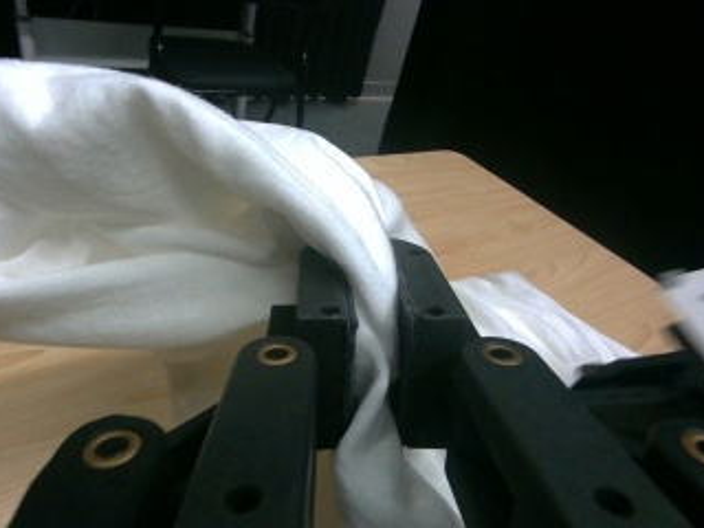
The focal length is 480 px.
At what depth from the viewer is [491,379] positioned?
6.8 centimetres

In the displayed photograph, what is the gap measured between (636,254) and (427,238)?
0.656m

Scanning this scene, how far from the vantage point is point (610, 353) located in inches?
15.31

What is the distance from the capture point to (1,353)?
0.265 meters

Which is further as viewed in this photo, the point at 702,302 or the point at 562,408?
the point at 702,302

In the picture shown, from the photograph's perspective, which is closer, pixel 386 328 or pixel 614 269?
pixel 386 328

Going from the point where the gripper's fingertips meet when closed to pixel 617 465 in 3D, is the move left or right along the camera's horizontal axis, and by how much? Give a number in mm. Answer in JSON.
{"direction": "right", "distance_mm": 27}

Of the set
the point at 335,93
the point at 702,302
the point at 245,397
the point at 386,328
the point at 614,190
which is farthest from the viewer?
the point at 335,93

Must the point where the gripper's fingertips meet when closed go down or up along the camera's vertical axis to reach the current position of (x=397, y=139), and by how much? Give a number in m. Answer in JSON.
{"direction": "up", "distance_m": 0.405}

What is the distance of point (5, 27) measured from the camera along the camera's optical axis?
1364 millimetres

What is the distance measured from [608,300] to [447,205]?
19.1cm

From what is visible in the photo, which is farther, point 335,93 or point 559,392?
point 335,93

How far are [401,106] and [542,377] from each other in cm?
152.5

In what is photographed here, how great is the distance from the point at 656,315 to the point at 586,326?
111 millimetres

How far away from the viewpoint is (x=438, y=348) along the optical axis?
0.080m

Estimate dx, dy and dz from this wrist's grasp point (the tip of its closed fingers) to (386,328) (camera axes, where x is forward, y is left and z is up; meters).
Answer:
(-0.026, -0.005, -0.004)

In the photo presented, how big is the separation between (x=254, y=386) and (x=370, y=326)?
0.030m

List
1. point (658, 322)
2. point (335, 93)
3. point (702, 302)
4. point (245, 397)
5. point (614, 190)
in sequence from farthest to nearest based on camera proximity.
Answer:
point (335, 93)
point (614, 190)
point (658, 322)
point (702, 302)
point (245, 397)

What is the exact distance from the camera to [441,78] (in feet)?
4.396

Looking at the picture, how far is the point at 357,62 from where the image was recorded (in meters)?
2.262

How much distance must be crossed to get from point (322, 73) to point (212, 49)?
744 millimetres

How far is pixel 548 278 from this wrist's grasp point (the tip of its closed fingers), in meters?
0.411

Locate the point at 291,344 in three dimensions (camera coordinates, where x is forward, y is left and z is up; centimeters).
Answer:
(7.4, 1.0, -1.2)

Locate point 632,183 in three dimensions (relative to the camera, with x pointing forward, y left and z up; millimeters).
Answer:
(946, -532, 153)

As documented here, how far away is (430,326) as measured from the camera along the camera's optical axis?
0.261ft

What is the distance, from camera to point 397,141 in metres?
1.545

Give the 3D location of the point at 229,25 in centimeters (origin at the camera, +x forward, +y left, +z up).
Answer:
(180.3, 47.2, 92.0)
